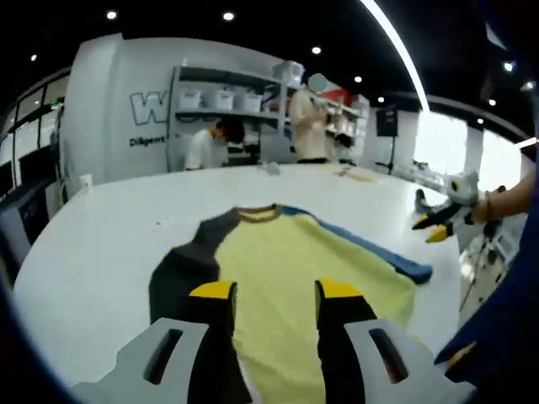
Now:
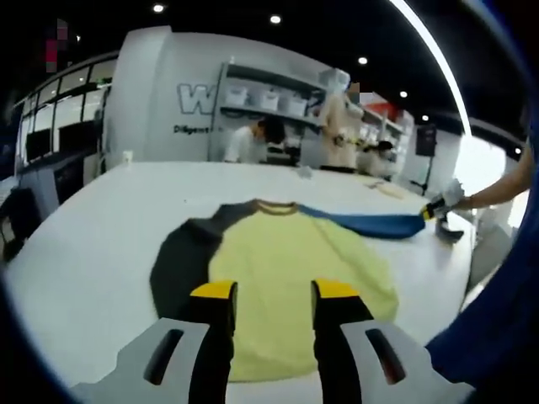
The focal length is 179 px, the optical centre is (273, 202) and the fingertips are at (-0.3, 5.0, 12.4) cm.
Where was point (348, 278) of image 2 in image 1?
[349, 277]
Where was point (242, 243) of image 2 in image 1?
[234, 261]
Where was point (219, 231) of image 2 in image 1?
[210, 256]
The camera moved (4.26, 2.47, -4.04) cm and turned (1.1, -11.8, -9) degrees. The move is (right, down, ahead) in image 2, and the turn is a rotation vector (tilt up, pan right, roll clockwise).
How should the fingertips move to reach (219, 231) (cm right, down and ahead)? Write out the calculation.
Same point in image 1: (210, 256)
Lens distortion: too large to triangulate
Depth ≈ 33.6 cm
Right of the camera ≈ -10.6 cm
Down from the camera ≈ 5.8 cm
From the fingertips = (right, down, depth) − fingertips = (-10.6, 5.8, 33.6) − (-0.3, 5.0, 12.4) = (-10.3, 0.8, 21.2) cm
Is that point where the fingertips would close? no
